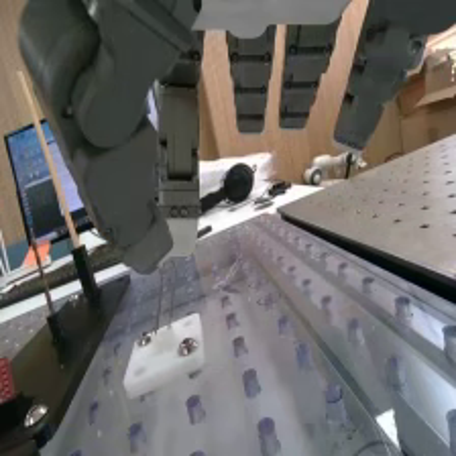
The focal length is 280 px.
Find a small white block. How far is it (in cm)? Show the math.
Location: (163, 359)
Opposite edges: (126, 371), (201, 340)
Apparent size = sqrt((201 - 126)^2 + (371 - 340)^2) = 81 px
True size: about 4.0 cm
Distance from the camera = focal length * true size / apparent size = 280 * 4.0 / 81 = 13.8 cm
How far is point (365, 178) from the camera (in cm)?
37.0
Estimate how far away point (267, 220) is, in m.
0.339
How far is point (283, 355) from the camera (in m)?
0.124
